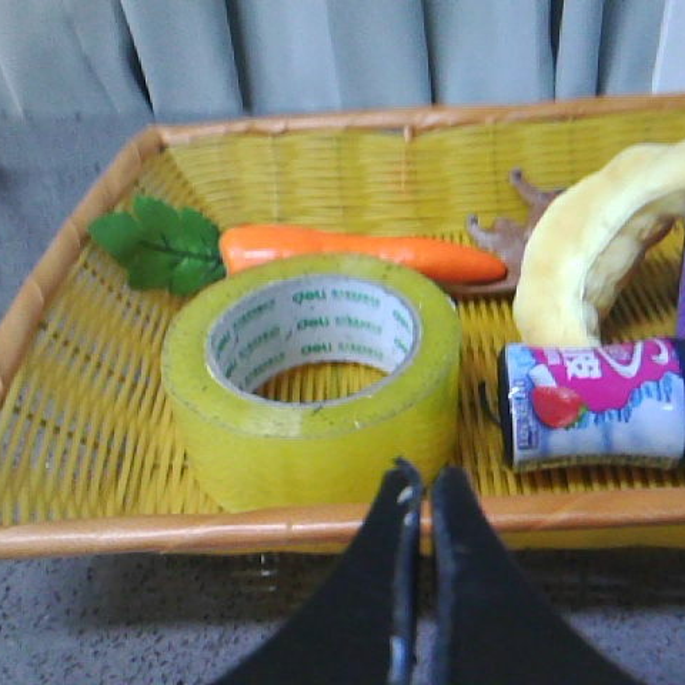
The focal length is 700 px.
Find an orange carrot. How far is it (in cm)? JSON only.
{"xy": [445, 260], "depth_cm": 34.3}
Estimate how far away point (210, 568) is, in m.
0.250
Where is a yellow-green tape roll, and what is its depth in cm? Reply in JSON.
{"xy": [313, 374], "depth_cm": 32.2}
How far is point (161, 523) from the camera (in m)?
0.185
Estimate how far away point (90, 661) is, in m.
0.226
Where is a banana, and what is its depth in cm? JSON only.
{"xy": [602, 236], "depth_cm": 30.6}
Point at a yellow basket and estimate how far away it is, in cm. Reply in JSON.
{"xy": [60, 430], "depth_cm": 25.4}
